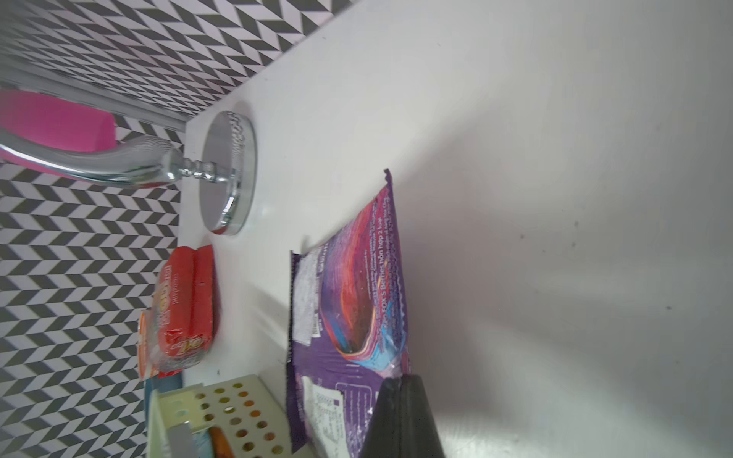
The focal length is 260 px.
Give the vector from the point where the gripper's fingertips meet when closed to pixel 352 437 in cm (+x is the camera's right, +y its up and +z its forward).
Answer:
(-1.5, -3.6, 2.5)

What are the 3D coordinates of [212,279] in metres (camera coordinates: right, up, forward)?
(-0.252, -0.055, 0.377)

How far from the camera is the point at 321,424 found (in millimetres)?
146

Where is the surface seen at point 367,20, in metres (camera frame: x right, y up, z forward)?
(-0.013, 0.157, 0.196)

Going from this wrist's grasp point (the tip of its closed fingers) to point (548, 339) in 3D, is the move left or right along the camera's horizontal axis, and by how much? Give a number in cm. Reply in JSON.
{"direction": "right", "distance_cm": 6.7}

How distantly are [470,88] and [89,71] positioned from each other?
61.9 centimetres

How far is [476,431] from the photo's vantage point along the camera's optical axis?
12.2 cm

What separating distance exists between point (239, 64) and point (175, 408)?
35.7cm

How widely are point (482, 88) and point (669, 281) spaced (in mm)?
108

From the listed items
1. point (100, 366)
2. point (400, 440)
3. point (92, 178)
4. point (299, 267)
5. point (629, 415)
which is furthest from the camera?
point (100, 366)

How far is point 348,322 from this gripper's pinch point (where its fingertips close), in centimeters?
3.4

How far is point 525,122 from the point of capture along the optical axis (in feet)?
0.39

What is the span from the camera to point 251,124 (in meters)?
0.32

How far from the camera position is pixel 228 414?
0.20 metres

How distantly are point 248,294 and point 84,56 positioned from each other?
1.368 feet

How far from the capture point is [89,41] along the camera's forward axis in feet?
1.10

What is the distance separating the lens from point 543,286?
0.11 meters

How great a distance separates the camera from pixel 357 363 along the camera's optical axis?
115mm

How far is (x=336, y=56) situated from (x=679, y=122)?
8.70 inches

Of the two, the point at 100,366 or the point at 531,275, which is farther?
the point at 100,366

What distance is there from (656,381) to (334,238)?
14.7 cm

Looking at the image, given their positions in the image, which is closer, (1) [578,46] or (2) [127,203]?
(1) [578,46]

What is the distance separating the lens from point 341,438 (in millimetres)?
128

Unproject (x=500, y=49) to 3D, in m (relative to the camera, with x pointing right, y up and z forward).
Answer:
(0.059, 0.090, 0.129)

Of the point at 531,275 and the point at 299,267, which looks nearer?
the point at 531,275

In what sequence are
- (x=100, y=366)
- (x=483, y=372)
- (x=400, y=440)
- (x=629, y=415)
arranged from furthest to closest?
1. (x=100, y=366)
2. (x=483, y=372)
3. (x=629, y=415)
4. (x=400, y=440)

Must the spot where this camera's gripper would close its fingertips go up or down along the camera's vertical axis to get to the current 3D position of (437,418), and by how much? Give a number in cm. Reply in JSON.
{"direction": "down", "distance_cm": 3.7}
